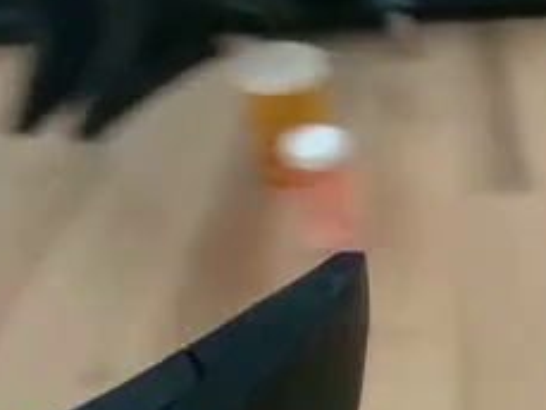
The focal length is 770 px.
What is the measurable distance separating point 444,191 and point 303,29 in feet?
0.751

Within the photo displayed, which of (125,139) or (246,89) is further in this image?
(125,139)

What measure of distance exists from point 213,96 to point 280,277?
18.9 centimetres

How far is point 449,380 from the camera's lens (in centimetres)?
30.3

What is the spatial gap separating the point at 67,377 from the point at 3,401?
0.024 m

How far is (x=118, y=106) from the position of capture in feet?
1.262

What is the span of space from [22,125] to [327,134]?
161 mm

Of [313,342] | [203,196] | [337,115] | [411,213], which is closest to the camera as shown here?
[313,342]

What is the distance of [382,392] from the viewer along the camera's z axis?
305 millimetres

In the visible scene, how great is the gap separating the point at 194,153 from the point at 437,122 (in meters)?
0.142

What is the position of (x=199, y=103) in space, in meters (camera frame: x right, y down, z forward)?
(-0.044, -0.065, 0.517)

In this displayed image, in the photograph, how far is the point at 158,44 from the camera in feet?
1.266

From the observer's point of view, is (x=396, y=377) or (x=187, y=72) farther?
(x=187, y=72)

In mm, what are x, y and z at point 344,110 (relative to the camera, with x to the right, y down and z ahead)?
(45, -58, 483)

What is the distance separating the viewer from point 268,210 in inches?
16.31

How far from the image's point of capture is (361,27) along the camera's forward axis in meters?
0.573

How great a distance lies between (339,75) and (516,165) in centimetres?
15.9

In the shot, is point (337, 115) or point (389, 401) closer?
point (389, 401)

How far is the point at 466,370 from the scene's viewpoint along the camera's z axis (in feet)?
0.998

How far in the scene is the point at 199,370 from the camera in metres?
0.075

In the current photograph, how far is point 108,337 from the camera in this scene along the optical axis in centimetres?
36.2

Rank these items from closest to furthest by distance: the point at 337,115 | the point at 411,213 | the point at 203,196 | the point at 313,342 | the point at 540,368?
1. the point at 313,342
2. the point at 540,368
3. the point at 411,213
4. the point at 203,196
5. the point at 337,115

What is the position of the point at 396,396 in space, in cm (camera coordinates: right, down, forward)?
(4.8, 7.4, 30.3)
